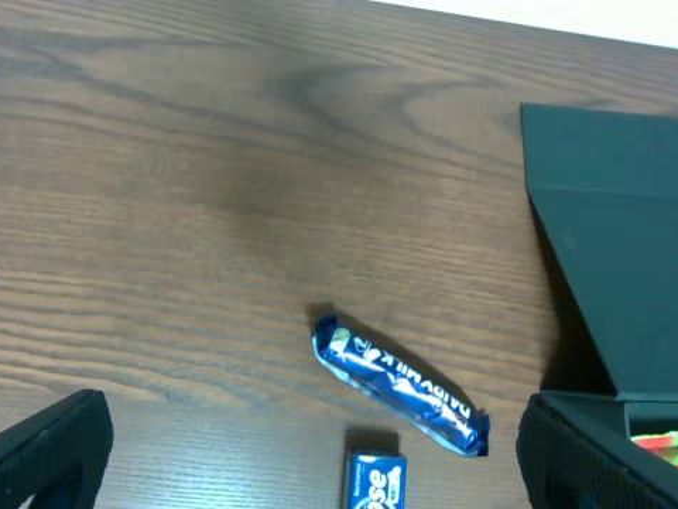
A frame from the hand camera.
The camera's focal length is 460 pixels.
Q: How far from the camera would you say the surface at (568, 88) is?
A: 42.4 cm
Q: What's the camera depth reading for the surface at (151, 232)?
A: 33.6 cm
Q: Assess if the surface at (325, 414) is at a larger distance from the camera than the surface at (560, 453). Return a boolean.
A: true
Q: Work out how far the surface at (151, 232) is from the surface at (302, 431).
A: 18.4 cm
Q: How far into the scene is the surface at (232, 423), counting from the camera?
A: 31.8 cm
